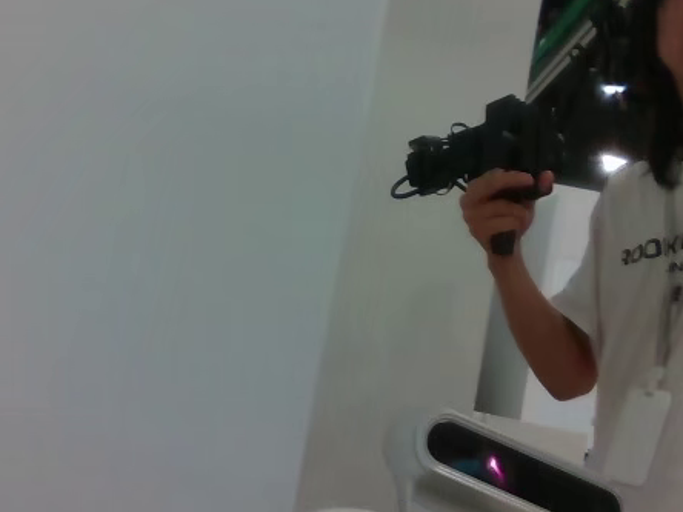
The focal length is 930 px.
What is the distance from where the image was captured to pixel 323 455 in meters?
1.807

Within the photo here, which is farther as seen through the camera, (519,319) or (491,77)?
(491,77)

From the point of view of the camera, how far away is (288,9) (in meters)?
0.804

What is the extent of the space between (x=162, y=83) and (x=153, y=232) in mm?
128

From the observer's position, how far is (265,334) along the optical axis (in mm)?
767

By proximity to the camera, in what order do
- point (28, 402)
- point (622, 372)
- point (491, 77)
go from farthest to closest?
point (491, 77) > point (622, 372) > point (28, 402)

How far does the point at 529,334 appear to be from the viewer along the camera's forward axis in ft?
4.053

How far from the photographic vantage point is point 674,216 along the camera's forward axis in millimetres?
1161

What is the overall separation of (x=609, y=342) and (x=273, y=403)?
1.878 ft

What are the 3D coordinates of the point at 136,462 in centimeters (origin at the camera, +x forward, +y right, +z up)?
(74.2, -16.3, -16.4)

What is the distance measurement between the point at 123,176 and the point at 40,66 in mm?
116

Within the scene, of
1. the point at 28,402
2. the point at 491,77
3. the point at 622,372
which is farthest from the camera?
the point at 491,77

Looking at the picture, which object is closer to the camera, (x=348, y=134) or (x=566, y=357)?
(x=348, y=134)

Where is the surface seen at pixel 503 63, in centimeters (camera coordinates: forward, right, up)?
(191.0, 32.6, 38.9)

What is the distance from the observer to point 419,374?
1.835m

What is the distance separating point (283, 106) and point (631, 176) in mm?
604

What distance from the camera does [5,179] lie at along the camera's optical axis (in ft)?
2.473

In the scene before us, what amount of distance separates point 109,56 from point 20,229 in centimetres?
16.4

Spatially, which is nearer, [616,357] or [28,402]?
[28,402]

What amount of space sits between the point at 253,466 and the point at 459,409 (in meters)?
1.127

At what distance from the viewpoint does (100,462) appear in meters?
0.738

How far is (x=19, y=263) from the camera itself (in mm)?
747

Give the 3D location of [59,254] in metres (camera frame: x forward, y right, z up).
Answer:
(0.752, -0.230, 0.001)
